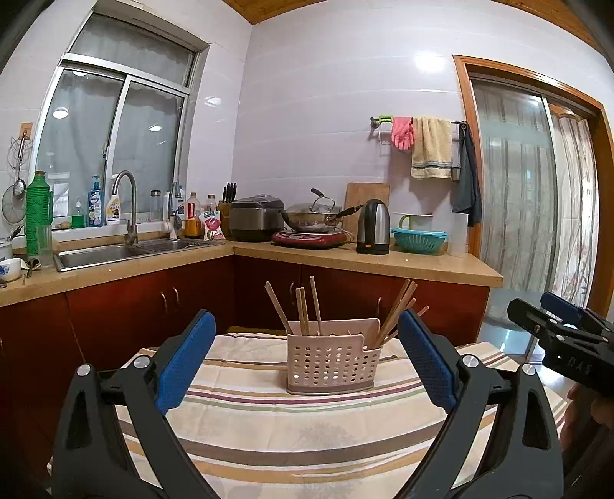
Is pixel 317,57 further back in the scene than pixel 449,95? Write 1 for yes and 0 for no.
1
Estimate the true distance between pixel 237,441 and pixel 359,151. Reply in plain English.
Roughly 57.1 inches in a straight line.
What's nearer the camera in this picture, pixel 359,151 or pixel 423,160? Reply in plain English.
Pixel 423,160 is in front.
